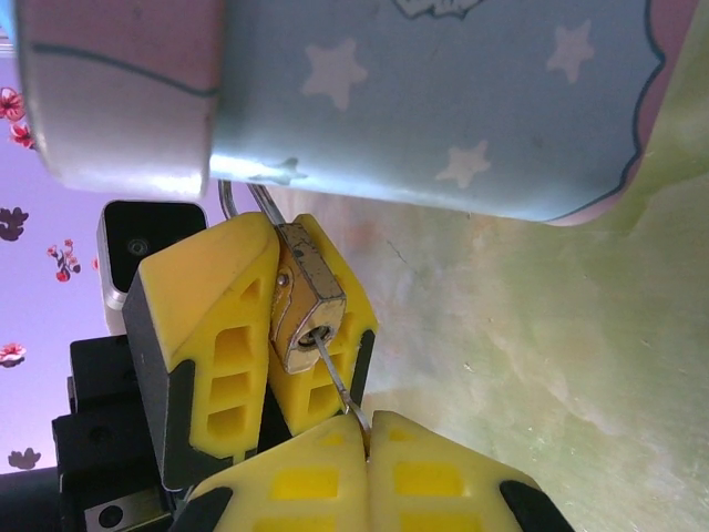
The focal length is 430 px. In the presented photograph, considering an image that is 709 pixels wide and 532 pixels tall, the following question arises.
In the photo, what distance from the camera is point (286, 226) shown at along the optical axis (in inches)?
4.16

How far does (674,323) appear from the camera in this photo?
0.272 feet

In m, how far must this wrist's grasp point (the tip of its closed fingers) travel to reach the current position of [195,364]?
0.04

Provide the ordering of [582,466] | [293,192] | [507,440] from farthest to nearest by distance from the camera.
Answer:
[293,192]
[507,440]
[582,466]

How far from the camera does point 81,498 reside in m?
0.12

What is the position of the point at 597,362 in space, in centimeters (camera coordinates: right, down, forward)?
(5.7, 2.3, 10.2)

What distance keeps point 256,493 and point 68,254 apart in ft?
2.64

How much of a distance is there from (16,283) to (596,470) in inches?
33.23

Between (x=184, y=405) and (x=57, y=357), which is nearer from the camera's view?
(x=184, y=405)

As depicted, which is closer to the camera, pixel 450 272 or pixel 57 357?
pixel 450 272

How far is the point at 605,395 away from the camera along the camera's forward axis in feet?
0.33

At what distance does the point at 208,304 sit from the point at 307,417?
0.05 m

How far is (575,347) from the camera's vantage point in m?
0.11

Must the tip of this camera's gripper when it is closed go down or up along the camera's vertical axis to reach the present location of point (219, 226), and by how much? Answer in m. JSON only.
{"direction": "up", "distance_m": 0.047}

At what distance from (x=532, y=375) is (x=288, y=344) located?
72 mm

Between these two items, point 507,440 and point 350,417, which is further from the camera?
point 507,440

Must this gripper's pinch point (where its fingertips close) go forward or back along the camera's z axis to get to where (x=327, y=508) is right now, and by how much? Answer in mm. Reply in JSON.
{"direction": "back", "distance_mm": 34}

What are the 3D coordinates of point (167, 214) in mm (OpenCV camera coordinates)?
(-82, -23, 185)

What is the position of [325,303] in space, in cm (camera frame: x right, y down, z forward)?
(-0.7, 0.8, 9.4)

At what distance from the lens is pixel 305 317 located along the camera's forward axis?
9.6cm

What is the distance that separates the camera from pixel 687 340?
0.08 m

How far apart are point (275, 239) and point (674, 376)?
88mm

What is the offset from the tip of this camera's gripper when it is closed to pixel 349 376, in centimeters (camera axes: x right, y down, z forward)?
(-0.4, -0.3, 3.8)

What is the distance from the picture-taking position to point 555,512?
56 mm

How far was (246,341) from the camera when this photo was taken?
4.20 inches

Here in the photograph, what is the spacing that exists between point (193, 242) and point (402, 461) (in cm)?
7.3

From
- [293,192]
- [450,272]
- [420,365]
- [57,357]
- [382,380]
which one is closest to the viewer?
[450,272]
